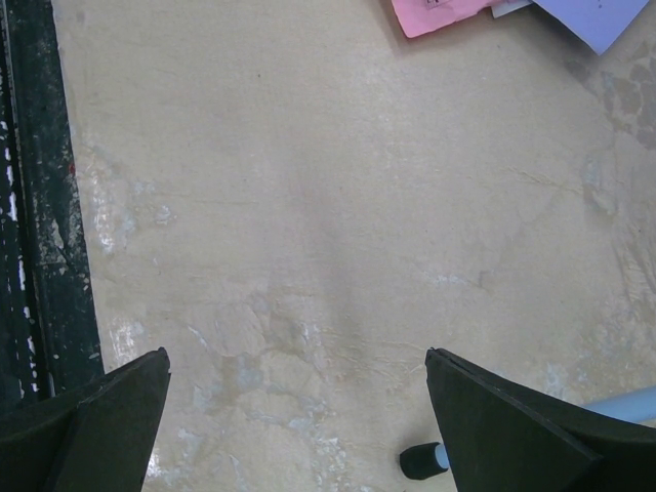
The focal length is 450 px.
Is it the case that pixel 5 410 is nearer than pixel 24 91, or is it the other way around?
pixel 5 410

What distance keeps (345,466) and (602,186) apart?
0.267m

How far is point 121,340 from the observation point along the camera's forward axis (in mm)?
275

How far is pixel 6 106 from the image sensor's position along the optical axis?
0.289 meters

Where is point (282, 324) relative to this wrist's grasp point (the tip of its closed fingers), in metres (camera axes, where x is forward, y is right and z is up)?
(0.143, -0.020, -0.013)

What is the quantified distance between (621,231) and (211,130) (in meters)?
0.299

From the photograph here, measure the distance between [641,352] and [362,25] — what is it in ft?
0.996

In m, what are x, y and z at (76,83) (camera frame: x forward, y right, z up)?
(0.298, -0.175, 0.113)

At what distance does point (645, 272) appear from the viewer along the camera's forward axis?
0.324 metres

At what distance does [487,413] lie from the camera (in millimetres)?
100

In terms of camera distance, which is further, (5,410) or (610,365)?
(610,365)

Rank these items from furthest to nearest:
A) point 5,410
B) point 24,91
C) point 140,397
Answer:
point 24,91
point 5,410
point 140,397

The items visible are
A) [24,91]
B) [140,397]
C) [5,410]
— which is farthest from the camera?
[24,91]

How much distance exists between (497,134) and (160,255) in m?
0.252

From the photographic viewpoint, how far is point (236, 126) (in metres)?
0.306

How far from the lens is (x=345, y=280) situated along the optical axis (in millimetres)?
298

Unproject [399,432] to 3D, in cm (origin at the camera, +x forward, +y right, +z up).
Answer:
(28.6, 4.5, -12.0)

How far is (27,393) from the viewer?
26.1 centimetres

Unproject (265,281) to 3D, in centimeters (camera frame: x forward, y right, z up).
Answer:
(29.2, -4.1, -2.3)

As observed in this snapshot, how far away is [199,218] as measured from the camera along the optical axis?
0.963 feet

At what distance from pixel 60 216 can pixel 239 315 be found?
0.456 ft

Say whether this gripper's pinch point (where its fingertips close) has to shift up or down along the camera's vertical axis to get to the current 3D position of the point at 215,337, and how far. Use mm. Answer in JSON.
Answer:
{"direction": "down", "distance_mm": 21}

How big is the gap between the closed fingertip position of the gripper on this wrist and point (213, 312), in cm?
15.4

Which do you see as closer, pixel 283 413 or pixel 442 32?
pixel 283 413

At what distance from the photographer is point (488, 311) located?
0.306m

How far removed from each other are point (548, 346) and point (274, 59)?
0.905 ft

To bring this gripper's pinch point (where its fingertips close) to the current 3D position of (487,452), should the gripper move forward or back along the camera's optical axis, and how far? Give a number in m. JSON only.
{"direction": "back", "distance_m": 0.045}
